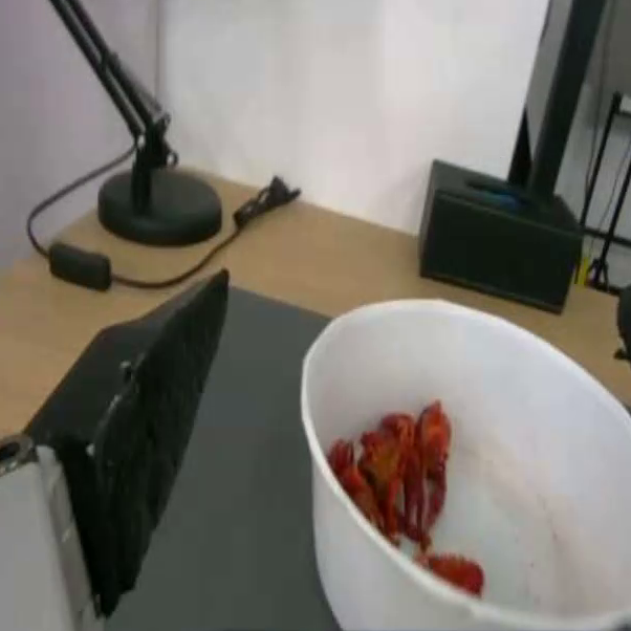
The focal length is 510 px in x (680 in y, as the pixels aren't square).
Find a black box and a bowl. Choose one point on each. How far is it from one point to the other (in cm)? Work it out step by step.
Black box: at (488, 239), depth ≈ 66.2 cm
Bowl: at (559, 501), depth ≈ 37.5 cm
Offset in the image plane ≈ 17.1 cm
Depth offset = 66.2 − 37.5 = 28.7 cm
Straight-line distance = √(offset in the image plane² + depth offset²) = √(17.1² + 28.7²) = 33.4 cm
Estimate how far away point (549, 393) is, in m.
0.392
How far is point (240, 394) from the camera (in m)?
0.437
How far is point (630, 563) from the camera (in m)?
0.299
